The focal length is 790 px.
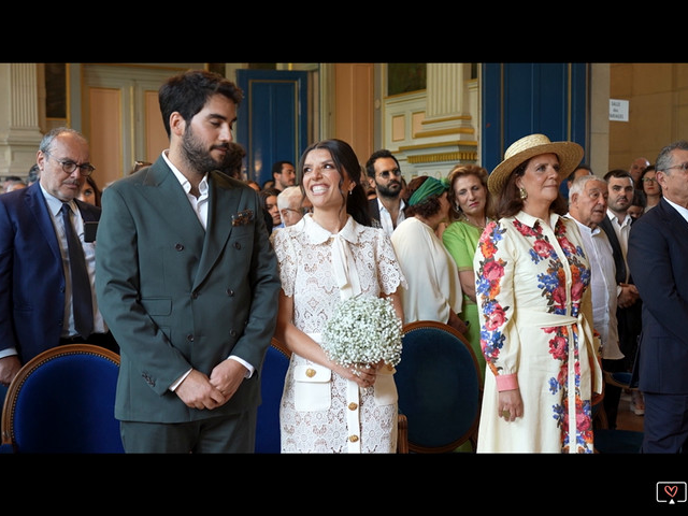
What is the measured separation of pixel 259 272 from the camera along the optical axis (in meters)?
2.31

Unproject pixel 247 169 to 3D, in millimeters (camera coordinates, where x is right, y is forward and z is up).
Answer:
(-1414, 11561, 1302)

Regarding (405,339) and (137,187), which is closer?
(137,187)

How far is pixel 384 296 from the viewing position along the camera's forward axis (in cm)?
268

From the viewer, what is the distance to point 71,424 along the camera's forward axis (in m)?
2.39

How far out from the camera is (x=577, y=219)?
4675 millimetres

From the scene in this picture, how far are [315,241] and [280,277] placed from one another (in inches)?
9.0

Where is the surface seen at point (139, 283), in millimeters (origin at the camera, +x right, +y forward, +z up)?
(-549, 2106, -68)

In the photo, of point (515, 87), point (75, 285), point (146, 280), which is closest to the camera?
point (146, 280)

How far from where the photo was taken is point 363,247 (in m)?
2.64

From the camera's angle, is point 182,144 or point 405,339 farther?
point 405,339

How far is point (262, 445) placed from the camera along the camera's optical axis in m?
2.71

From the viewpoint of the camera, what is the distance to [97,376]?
244 centimetres

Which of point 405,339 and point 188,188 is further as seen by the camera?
point 405,339

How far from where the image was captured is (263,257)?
233cm

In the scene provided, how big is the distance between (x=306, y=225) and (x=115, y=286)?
0.78 metres

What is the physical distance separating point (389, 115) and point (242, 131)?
216 centimetres

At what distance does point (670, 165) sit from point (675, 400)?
0.98 m

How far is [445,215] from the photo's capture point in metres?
4.41

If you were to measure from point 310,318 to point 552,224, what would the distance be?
3.28 feet

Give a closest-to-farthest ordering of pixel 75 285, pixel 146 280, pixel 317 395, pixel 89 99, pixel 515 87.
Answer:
1. pixel 146 280
2. pixel 317 395
3. pixel 75 285
4. pixel 515 87
5. pixel 89 99

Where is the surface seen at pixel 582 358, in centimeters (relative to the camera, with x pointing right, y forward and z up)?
(84, 279, -35)

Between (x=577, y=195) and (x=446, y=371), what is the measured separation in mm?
2157
